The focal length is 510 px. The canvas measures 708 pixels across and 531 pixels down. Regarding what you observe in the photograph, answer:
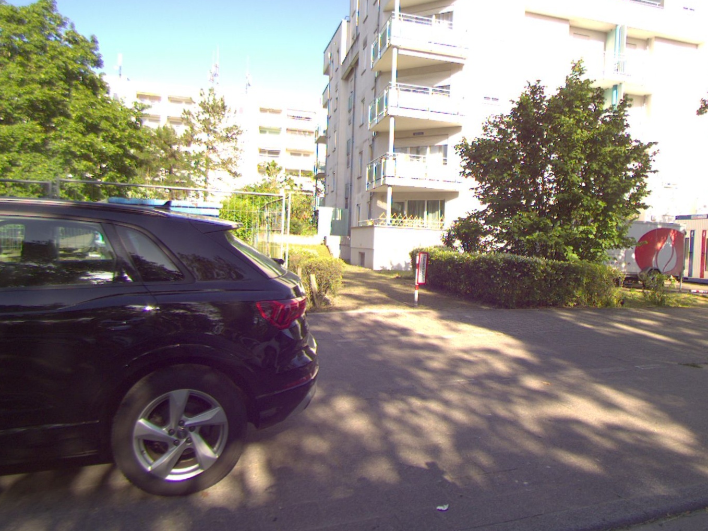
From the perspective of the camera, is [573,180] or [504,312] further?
[573,180]

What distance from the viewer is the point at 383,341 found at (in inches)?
263

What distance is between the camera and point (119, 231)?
2.99 metres

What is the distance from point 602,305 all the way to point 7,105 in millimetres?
21791

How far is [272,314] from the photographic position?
3.15 meters

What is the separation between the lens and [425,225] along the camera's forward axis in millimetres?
20953

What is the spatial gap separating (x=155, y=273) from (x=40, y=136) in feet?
75.3

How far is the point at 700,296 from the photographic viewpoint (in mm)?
13006

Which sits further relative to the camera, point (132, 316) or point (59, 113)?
point (59, 113)

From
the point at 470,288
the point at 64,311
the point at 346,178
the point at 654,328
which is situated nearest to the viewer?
the point at 64,311

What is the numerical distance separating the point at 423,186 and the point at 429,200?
3.85ft

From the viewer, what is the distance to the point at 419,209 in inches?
936

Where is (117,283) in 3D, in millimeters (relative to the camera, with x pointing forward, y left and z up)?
(2850, 1250, -91)

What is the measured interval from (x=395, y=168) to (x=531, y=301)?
37.8ft

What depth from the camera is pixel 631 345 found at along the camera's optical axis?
7101 mm

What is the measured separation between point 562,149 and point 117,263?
12365 millimetres

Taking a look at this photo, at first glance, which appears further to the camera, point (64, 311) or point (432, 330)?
point (432, 330)

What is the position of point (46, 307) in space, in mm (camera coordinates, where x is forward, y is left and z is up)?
(2812, 1587, -209)

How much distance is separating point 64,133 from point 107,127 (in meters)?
1.54

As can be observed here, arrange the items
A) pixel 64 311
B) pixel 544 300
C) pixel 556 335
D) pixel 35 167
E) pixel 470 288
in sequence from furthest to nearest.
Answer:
pixel 35 167
pixel 470 288
pixel 544 300
pixel 556 335
pixel 64 311

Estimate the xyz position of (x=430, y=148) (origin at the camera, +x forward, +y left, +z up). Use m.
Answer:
(23.35, -3.58, 5.15)

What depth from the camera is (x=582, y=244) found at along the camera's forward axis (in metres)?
12.3

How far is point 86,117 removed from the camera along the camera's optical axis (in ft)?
68.9
